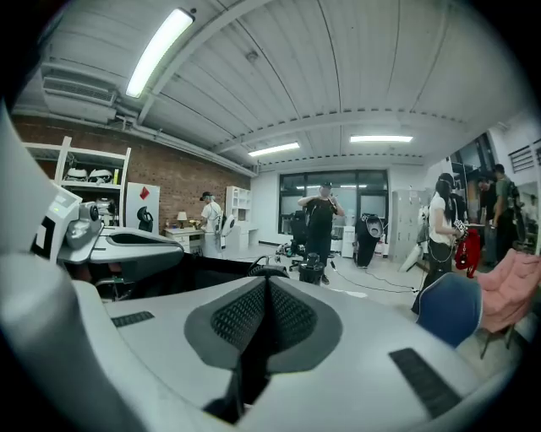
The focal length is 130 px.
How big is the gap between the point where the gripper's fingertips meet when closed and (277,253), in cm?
337.0

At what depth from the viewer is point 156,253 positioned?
0.327 ft

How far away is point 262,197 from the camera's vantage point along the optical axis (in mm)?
4374

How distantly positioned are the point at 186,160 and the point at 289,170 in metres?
2.99

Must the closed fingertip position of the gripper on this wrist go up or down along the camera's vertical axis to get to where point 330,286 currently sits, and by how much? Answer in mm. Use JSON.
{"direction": "down", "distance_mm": 1089}

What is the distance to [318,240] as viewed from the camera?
176.5 centimetres

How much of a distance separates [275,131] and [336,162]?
2.11 metres

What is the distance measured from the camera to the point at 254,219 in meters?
4.44

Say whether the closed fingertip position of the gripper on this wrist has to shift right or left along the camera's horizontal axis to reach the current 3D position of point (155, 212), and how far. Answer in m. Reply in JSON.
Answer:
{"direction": "left", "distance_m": 1.795}

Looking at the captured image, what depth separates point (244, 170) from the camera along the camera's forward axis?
12.646ft

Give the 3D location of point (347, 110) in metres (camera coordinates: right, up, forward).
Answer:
(1.298, 1.723, 1.575)

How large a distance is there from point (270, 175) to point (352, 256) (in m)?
3.55

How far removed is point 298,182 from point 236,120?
2731mm

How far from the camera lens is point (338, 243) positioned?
3.27 m

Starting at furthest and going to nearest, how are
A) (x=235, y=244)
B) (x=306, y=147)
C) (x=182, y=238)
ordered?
(x=235, y=244), (x=306, y=147), (x=182, y=238)

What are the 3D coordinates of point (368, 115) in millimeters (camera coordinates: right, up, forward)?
(1636, 1626, 1443)

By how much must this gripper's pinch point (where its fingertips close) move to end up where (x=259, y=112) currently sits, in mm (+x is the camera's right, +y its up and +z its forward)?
(-148, 1848, 1789)

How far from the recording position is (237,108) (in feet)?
5.82

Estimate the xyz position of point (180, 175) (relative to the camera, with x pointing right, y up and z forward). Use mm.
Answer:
(-2012, 900, 2511)

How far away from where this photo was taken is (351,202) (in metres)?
3.30

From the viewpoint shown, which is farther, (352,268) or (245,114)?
(352,268)

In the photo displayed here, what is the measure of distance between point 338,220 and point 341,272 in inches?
61.95

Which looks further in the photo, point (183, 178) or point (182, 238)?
point (183, 178)

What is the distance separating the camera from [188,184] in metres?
2.71

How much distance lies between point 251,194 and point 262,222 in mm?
1065

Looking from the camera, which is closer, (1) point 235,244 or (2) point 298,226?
(2) point 298,226

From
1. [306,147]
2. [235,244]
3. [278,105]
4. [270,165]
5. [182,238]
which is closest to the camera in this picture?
[278,105]
